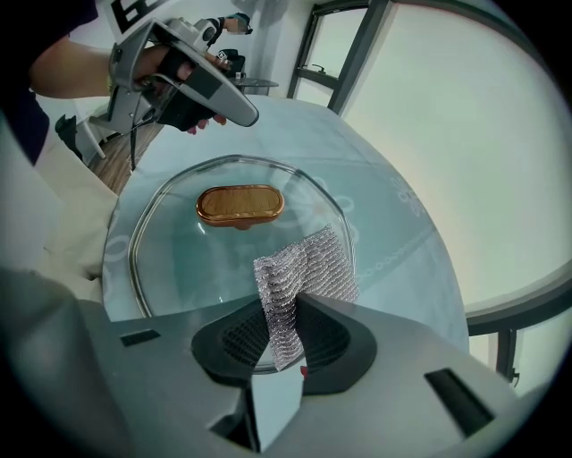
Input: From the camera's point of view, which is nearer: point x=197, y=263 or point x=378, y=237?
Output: Point x=197, y=263
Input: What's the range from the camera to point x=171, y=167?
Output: Approx. 19 cm
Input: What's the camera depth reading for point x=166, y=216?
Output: Approx. 15 cm
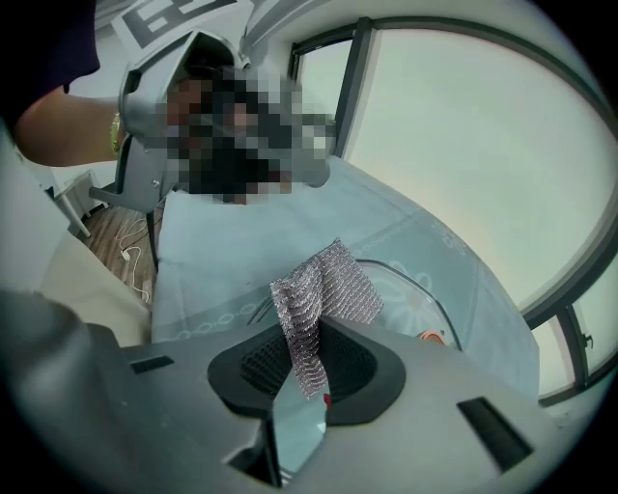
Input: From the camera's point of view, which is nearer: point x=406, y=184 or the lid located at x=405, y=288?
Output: The lid located at x=405, y=288
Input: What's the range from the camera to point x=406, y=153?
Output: Approx. 69 cm
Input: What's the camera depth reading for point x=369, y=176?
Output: Approx. 59 cm
